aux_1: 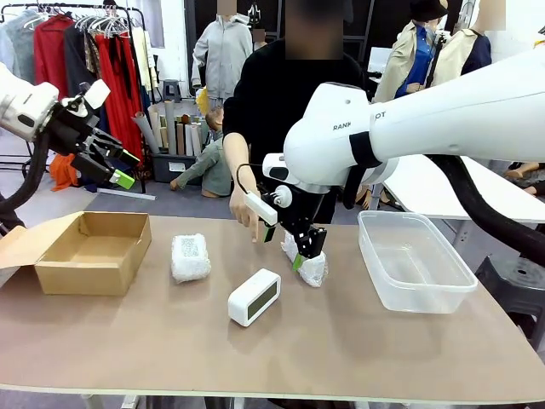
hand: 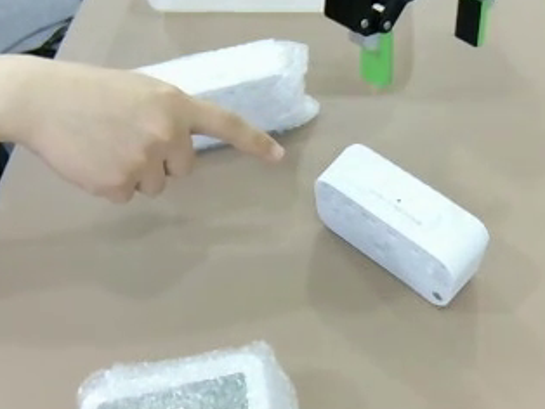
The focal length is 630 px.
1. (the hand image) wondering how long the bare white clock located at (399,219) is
0.137 metres.
